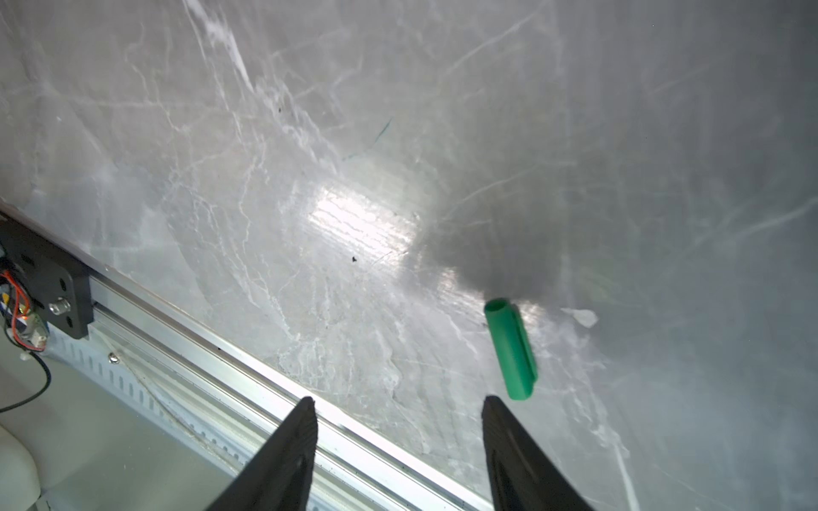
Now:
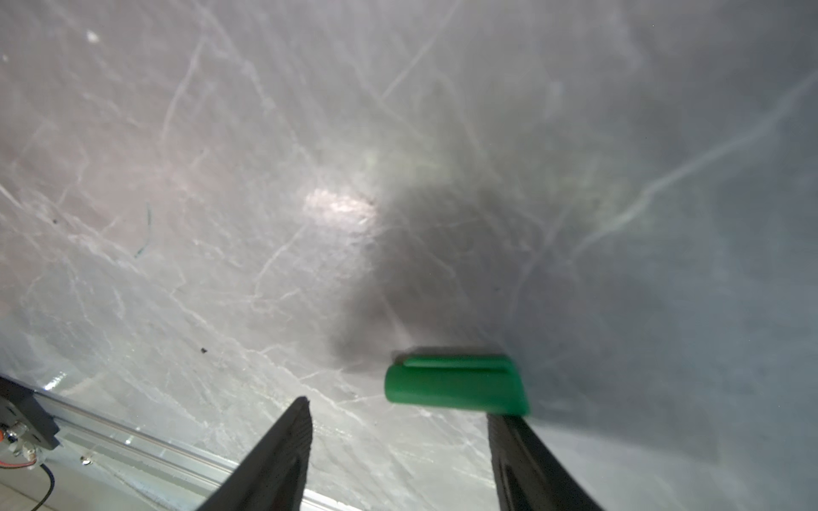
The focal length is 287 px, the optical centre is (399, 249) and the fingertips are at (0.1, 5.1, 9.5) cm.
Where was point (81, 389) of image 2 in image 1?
[167, 278]
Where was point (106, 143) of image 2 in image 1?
[389, 61]
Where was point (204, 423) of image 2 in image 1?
[296, 335]
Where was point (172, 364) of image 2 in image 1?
[306, 267]
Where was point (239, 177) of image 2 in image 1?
[497, 118]
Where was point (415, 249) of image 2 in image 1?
[616, 208]
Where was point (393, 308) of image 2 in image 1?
[569, 252]
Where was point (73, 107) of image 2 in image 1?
[379, 26]
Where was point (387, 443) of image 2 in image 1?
[489, 381]
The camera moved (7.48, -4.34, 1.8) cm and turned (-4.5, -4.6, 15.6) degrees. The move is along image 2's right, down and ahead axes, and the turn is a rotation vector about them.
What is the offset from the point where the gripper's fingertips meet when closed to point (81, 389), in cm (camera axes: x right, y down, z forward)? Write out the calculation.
Same point in image 1: (167, 278)
Lens distortion: small
Without the rotation = (167, 278) rotated by (4.5, 4.6, -15.6) degrees = (217, 309)
Disparity in x = 217 − 81 = 136 px
Pixels from centre = 217 − 399 = -182 px
Depth = (focal length × move right − pixels from centre × move ahead) ÷ disparity = (287 × 7.48 − (-182) × 1.8) ÷ 136 = (2146.76 − (-327.6)) ÷ 136 = 2474.36 ÷ 136 = 18.2 cm
Right of the camera ≈ -20.2 cm
Down from the camera ≈ 8.4 cm
From the fingertips = (right, down, depth) − fingertips = (-20.2, 8.4, 18.2) − (0.1, 5.1, 9.5) = (-20.3, 3.3, 8.7) cm
Between the fingers? no
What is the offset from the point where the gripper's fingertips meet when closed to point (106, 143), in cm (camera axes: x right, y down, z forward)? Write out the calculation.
Same point in image 1: (389, 61)
Lens distortion: small
Without the rotation = (389, 61) rotated by (4.5, 4.6, -15.6) degrees = (356, 36)
Disparity in x = 356 − 106 = 250 px
Pixels from centre = 356 − 399 = -43 px
Depth = (focal length × move right − pixels from centre × move ahead) ÷ disparity = (287 × 7.48 − (-43) × 1.8) ÷ 250 = (2146.76 − (-77.4)) ÷ 250 = 2224.16 ÷ 250 = 8.9 cm
Right of the camera ≈ -9.1 cm
Down from the camera ≈ -3.1 cm
From the fingertips = (right, down, depth) − fingertips = (-9.1, -3.1, 8.9) − (0.1, 5.1, 9.5) = (-9.2, -8.2, -0.6) cm
Between the fingers? no
